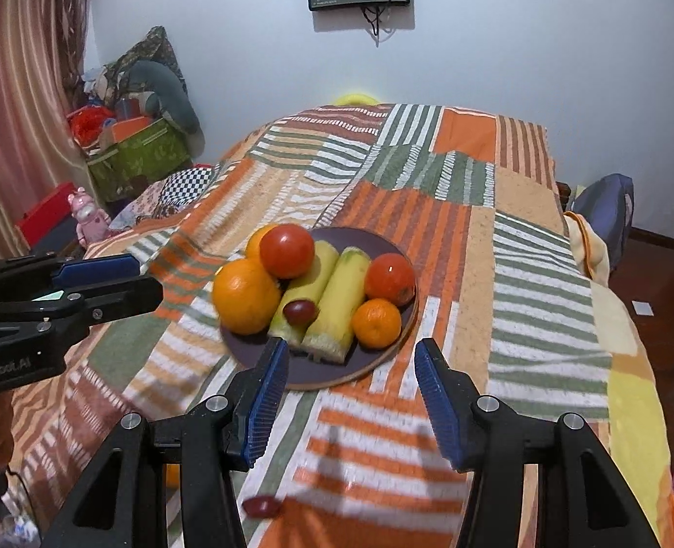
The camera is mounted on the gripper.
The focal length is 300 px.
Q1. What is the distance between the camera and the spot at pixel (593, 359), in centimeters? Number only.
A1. 18.6

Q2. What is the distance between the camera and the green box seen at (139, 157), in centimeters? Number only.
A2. 116.5

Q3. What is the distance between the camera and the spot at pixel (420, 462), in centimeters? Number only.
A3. 17.3

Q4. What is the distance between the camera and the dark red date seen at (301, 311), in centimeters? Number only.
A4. 23.2

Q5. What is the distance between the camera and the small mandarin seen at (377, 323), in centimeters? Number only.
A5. 22.1

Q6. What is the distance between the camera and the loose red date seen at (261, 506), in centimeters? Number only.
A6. 14.7

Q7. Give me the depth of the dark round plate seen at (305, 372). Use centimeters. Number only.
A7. 23.4

